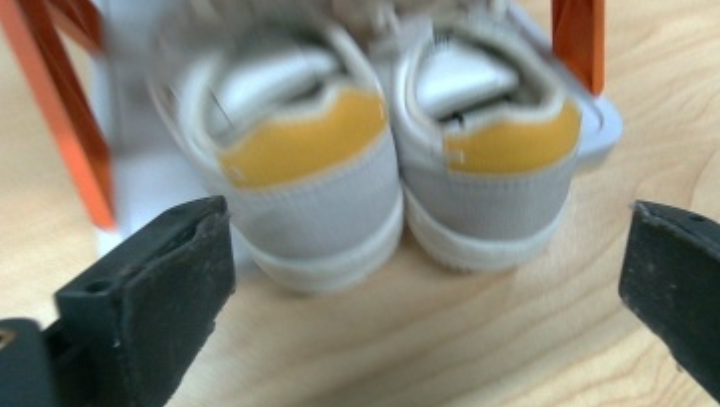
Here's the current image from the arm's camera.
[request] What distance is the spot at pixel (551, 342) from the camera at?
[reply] Somewhere near 16.1 centimeters.
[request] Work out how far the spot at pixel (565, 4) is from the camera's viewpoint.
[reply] It's roughly 21.8 centimeters from the lens.
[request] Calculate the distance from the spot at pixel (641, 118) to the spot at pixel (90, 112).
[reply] Around 26.8 centimeters, point to point.
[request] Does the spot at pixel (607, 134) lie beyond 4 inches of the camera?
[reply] Yes
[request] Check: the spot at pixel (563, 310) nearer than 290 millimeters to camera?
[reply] Yes
